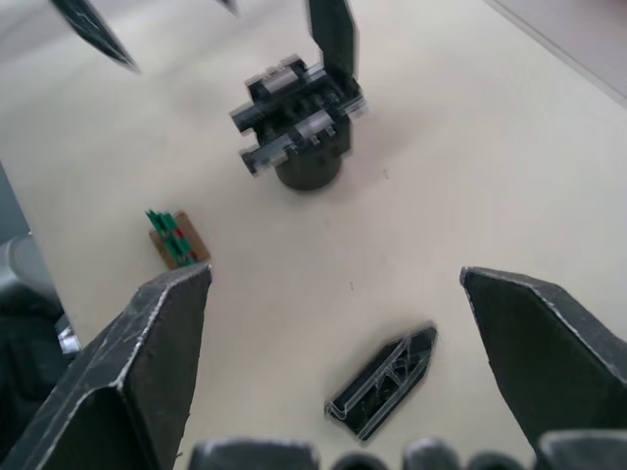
1. The point at (407, 261) vs the point at (135, 340): is the first one nearer the camera? True or false?
false
2. The point at (303, 117) vs the point at (173, 137): is the first one nearer the camera? True or false?
true
3. The point at (173, 199) vs the point at (323, 393): is the first one nearer the camera? True or false?
false
